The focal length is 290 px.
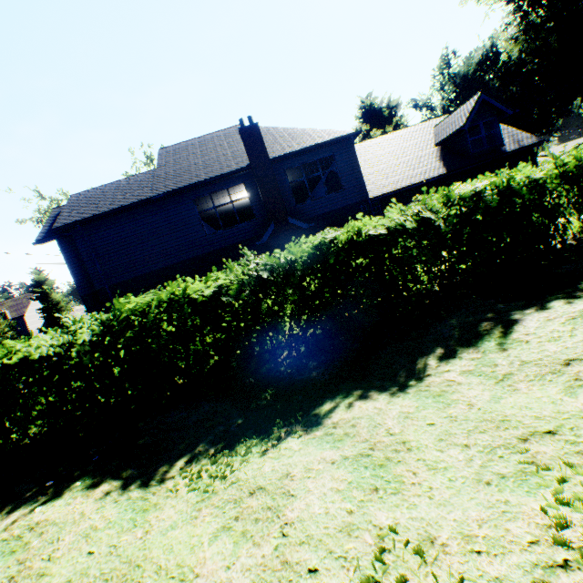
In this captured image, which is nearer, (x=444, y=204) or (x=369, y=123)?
(x=444, y=204)

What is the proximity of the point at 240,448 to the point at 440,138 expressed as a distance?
67.2ft

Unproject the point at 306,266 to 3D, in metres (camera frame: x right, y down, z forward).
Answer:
(0.31, -0.52, 6.09)

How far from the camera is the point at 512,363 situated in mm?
3920

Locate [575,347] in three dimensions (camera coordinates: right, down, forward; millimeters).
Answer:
(3576, 706, 3674)

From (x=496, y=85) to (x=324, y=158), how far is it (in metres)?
52.8

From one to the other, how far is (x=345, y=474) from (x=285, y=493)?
66 centimetres

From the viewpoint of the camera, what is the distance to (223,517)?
10.2 ft

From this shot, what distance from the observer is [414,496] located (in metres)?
2.58

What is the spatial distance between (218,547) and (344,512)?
126cm

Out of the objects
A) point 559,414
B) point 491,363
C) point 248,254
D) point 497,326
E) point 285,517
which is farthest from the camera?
point 248,254

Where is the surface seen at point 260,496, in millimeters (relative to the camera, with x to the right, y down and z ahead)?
(-340, 2223, 3154)

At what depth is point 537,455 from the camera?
2.62 m

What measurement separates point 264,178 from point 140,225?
678cm

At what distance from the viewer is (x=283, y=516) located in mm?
2770

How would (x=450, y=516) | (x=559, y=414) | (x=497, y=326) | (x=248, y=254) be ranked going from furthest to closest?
(x=248, y=254), (x=497, y=326), (x=559, y=414), (x=450, y=516)

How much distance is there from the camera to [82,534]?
11.1 ft

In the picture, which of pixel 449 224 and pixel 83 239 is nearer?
pixel 449 224

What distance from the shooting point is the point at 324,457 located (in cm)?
336

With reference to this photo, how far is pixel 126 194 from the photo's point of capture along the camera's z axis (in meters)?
15.4

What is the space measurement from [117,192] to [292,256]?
14218 mm

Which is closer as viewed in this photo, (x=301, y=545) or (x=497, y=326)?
(x=301, y=545)

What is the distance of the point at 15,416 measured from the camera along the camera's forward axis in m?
5.67
